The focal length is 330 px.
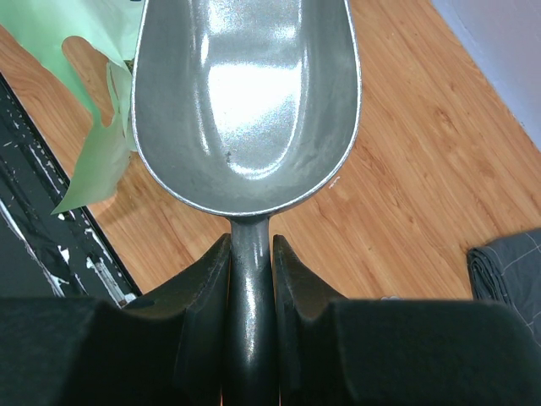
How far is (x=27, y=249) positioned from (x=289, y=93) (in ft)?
1.17

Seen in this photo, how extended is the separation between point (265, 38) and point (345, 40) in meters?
0.04

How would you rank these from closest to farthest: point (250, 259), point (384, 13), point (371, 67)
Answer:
point (250, 259) < point (371, 67) < point (384, 13)

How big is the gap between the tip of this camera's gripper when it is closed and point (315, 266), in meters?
0.31

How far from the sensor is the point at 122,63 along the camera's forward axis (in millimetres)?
259

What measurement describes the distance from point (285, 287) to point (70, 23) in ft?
0.88

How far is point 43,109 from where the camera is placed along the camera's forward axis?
1.289ft

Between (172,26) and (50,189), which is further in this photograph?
(50,189)

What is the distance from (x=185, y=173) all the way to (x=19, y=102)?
0.39 meters

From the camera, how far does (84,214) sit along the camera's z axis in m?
0.38

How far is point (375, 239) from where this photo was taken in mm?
475

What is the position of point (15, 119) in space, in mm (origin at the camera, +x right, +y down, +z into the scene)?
(-297, -95, 382)

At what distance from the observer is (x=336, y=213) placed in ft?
1.53

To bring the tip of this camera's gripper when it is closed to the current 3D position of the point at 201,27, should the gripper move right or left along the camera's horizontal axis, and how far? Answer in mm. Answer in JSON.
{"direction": "left", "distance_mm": 22}

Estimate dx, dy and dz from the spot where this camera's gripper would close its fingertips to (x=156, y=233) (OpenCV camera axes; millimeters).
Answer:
(-127, 20, 246)

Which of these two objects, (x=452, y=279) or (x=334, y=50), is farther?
(x=452, y=279)

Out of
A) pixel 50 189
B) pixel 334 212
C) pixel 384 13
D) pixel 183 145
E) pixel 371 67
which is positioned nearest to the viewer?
pixel 183 145

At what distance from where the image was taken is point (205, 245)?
1.336 ft

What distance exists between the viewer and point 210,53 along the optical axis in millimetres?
142

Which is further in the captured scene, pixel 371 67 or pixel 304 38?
pixel 371 67

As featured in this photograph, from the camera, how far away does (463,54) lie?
2.044ft

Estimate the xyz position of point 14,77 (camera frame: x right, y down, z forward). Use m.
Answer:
(-0.306, -0.149, 0.393)

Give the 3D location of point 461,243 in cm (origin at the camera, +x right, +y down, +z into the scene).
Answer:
(30.5, 6.7, 51.5)

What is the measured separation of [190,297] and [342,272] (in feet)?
1.30

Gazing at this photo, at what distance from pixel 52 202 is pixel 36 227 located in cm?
3.2

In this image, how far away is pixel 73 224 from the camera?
1.221ft

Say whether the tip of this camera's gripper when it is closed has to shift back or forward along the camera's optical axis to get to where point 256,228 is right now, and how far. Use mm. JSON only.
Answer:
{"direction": "back", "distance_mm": 33}
